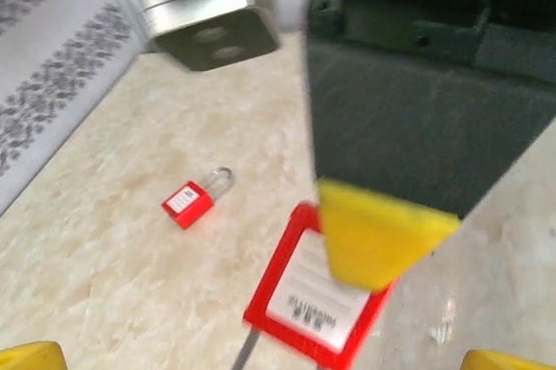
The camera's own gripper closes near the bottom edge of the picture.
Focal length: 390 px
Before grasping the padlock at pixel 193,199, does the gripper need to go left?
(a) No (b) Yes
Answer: b
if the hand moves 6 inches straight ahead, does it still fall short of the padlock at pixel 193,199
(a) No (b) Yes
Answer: b
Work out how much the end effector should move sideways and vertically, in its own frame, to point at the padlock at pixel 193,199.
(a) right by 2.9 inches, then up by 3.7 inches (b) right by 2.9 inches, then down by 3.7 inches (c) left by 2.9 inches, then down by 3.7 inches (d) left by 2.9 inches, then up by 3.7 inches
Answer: c
